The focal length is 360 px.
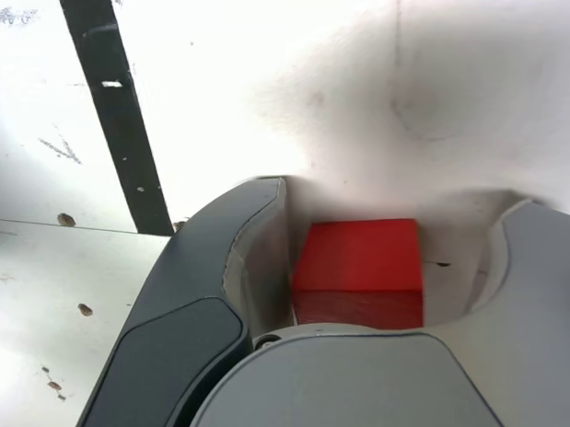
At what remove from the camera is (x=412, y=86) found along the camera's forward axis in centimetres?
11.2

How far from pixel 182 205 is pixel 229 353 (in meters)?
0.102

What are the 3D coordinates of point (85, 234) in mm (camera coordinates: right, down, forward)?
(-101, 10, 179)

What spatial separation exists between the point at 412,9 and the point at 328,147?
0.048 meters

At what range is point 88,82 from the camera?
0.443 ft

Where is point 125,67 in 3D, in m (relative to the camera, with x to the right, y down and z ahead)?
(-0.058, -0.053, 0.129)

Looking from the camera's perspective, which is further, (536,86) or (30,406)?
(30,406)

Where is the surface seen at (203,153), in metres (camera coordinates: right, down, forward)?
(-0.032, -0.024, 0.140)

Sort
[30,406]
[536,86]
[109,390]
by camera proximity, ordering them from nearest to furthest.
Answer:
[109,390], [536,86], [30,406]

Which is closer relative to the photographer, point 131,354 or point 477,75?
point 131,354

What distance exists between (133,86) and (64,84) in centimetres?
3.0

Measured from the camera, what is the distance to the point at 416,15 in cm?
10.2

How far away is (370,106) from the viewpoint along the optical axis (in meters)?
0.117

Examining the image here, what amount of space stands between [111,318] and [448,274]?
0.187 meters

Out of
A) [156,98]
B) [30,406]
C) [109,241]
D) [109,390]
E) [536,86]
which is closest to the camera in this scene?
[109,390]

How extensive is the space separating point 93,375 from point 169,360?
24.2 centimetres

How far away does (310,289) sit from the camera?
114 millimetres

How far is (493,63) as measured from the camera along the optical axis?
4.08 inches

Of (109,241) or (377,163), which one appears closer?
(377,163)

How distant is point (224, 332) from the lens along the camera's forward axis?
67mm

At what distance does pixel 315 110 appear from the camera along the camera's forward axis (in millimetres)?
122

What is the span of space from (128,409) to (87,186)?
13.1 cm

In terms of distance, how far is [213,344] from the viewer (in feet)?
0.214
